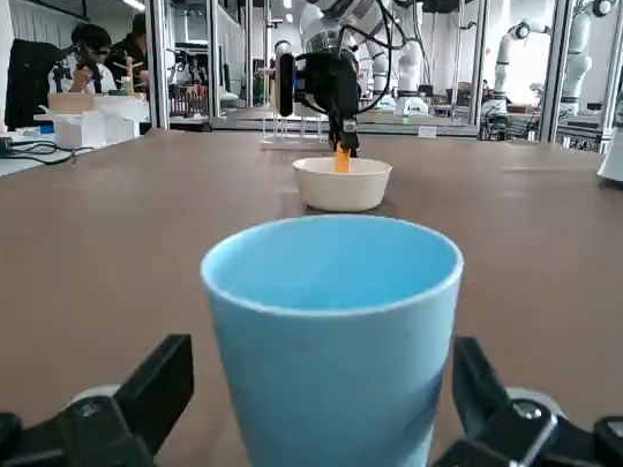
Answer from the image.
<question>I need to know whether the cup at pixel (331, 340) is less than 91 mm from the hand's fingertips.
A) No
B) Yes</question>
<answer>B</answer>
